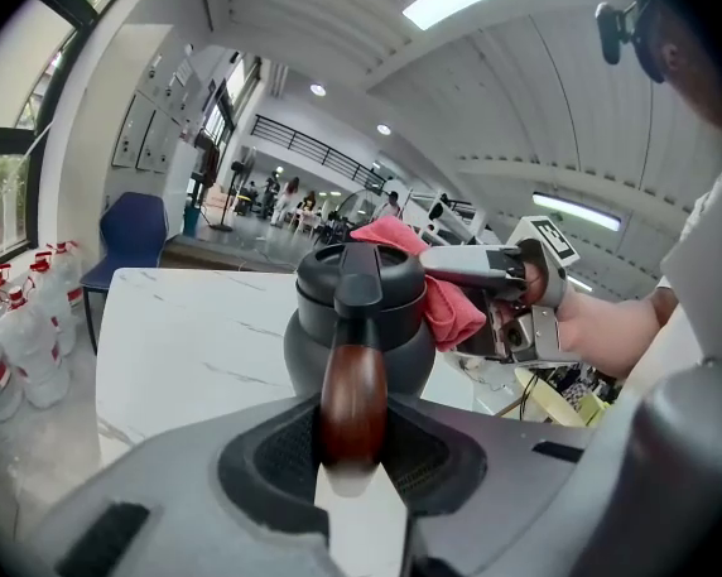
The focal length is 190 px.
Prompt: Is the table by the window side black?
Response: No, it's white.

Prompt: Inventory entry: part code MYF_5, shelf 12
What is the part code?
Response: The part code is MYF_5.

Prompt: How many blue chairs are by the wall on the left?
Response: There is one blue chair by the wall on the left.

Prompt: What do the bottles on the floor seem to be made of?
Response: Clear plastic.

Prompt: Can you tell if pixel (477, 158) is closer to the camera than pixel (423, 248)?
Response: no

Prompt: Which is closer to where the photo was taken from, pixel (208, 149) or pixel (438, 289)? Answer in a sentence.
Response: Measured from the camera, the closer of pixel (208, 149) and pixel (438, 289) is pixel (438, 289).

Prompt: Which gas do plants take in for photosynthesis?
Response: Plants take in carbon dioxide for photosynthesis.

